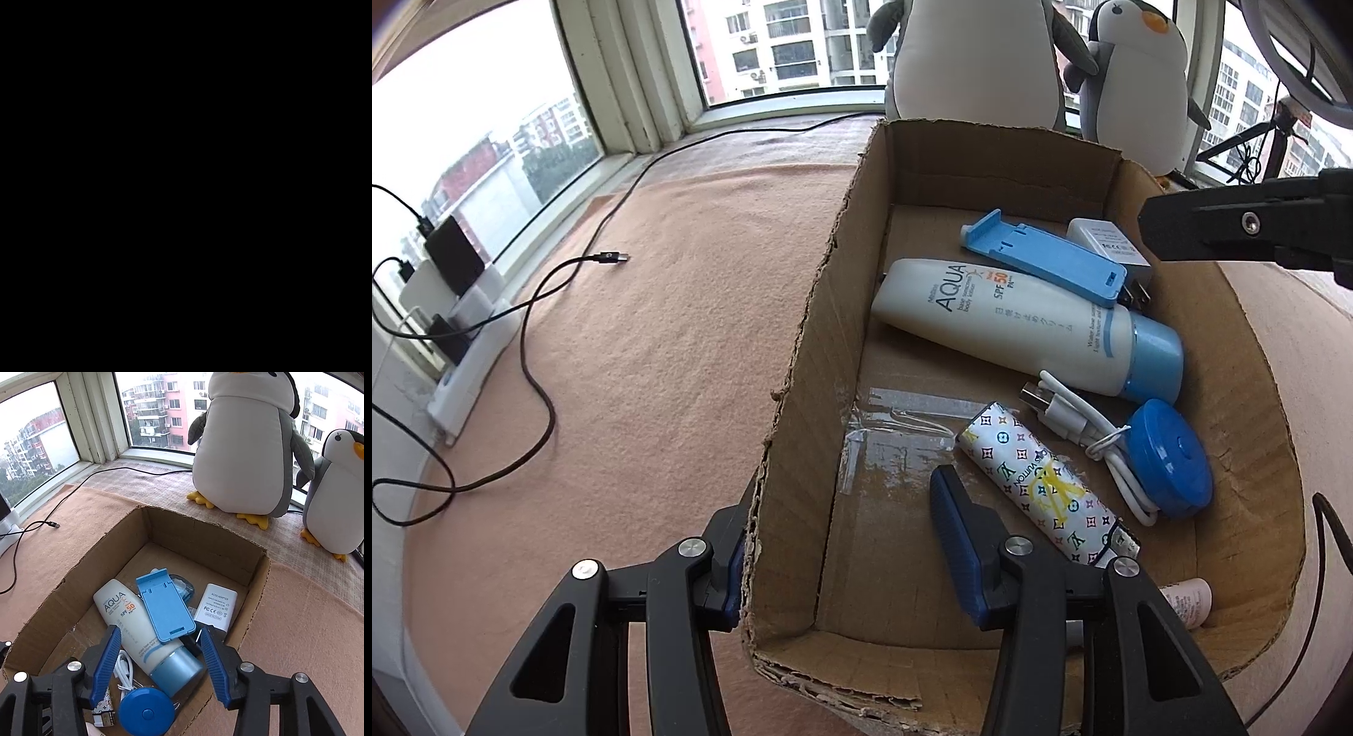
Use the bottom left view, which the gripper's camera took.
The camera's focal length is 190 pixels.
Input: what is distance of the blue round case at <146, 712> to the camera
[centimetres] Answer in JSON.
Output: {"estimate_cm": 13.4}
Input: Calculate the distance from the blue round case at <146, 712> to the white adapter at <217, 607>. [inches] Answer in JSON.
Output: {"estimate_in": 4.6}
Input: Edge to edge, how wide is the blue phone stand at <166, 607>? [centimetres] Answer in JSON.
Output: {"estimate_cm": 3.5}
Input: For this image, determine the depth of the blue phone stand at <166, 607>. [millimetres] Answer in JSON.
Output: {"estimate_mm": 181}
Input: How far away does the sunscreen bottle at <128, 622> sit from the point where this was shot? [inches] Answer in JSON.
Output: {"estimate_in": 7.1}
